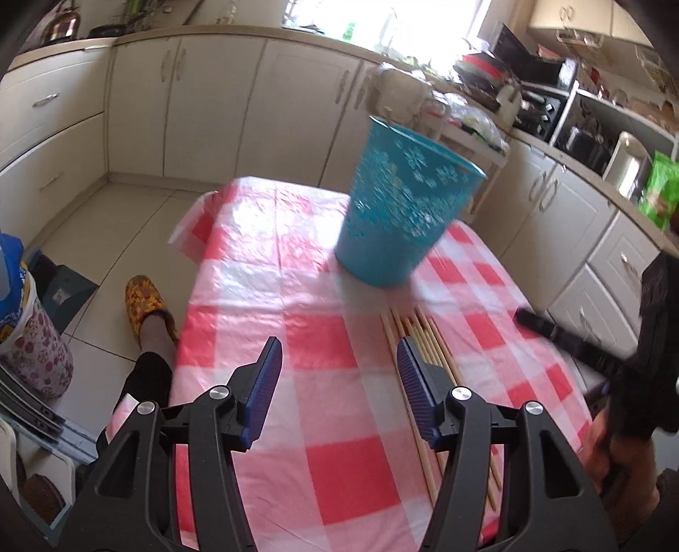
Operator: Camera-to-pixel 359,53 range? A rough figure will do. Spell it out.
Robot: Seventy-one centimetres
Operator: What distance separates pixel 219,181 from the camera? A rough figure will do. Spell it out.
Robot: One hundred four centimetres
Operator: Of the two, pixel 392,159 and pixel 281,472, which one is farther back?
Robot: Pixel 392,159
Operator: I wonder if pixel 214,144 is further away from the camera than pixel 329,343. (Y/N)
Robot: Y
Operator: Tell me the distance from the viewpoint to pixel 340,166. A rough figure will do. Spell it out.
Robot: One hundred four centimetres
